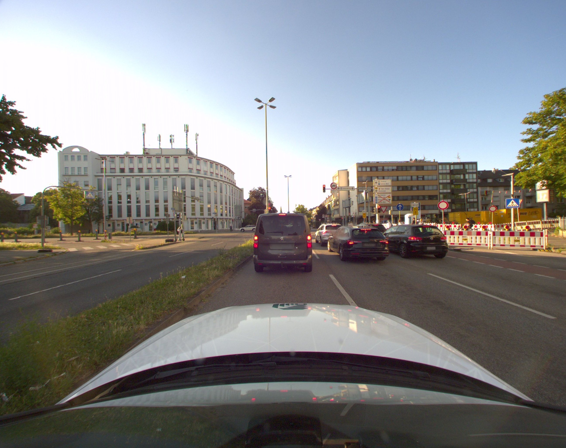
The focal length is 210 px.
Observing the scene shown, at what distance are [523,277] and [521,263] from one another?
291 cm

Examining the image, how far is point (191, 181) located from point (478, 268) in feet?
207

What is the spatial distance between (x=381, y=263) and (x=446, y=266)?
208cm

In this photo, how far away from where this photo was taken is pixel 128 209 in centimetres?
6247

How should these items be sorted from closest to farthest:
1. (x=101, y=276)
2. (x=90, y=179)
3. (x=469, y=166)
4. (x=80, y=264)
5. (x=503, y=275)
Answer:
1. (x=503, y=275)
2. (x=101, y=276)
3. (x=80, y=264)
4. (x=90, y=179)
5. (x=469, y=166)

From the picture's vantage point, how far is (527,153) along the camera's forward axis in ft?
56.5

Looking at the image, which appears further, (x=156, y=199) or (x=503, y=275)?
(x=156, y=199)

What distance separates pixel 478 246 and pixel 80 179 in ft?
258

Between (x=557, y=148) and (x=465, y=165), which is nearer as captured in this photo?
(x=557, y=148)

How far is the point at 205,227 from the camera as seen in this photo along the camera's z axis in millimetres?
61720

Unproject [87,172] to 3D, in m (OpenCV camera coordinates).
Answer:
(-51.95, -12.82, 55.15)

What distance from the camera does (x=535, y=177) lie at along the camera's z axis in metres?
15.3

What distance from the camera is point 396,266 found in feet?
24.3

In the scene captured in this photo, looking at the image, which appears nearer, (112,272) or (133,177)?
(112,272)

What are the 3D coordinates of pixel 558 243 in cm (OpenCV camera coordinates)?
(1601, 119, 1250)

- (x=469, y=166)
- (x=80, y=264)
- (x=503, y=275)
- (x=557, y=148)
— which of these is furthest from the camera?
(x=469, y=166)

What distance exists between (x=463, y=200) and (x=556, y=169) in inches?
2211

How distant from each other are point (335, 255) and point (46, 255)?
1945 centimetres

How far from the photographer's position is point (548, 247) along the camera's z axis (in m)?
11.4

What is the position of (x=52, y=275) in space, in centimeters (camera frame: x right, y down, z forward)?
(-828, 185, 747)

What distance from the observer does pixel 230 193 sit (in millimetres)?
72339

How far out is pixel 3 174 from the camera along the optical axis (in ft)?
37.7

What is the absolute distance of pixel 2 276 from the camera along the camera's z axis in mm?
7974
